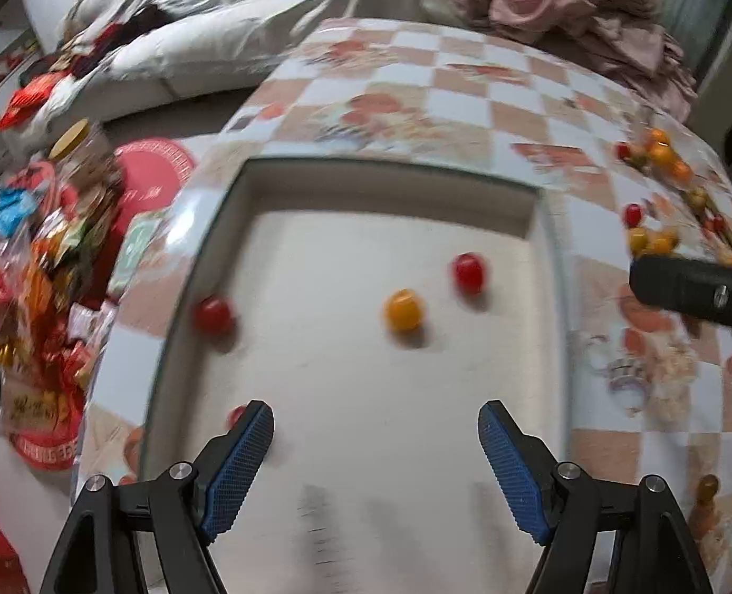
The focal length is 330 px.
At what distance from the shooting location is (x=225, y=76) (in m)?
0.939

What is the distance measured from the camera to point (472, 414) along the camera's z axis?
161 millimetres

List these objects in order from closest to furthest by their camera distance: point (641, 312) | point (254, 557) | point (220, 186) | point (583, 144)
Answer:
point (254, 557) < point (641, 312) < point (220, 186) < point (583, 144)

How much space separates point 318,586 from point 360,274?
0.609 ft

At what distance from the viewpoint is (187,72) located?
90.6 centimetres

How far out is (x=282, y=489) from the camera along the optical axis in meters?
0.145

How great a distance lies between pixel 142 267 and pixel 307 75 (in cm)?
28.4

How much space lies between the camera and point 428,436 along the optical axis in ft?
0.513

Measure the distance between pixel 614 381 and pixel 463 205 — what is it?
0.164 metres

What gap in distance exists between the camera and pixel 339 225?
217 mm

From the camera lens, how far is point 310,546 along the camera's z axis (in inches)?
5.13

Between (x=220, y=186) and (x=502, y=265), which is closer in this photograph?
(x=502, y=265)

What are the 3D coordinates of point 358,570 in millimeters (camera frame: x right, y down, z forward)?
(-5, 140, 124)

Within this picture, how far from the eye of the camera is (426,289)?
0.195 meters

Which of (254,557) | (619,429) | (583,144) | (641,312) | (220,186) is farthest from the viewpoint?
(583,144)

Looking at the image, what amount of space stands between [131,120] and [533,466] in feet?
6.724

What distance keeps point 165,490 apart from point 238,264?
16.6 centimetres

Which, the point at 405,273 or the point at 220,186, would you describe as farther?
the point at 220,186

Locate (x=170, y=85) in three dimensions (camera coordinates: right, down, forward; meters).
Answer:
(-0.825, -0.908, 0.971)

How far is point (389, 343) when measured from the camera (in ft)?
0.590

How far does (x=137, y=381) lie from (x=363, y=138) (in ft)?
0.853

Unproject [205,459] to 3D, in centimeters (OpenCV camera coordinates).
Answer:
(-4.6, 4.5, 7.6)

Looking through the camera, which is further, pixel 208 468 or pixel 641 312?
pixel 641 312
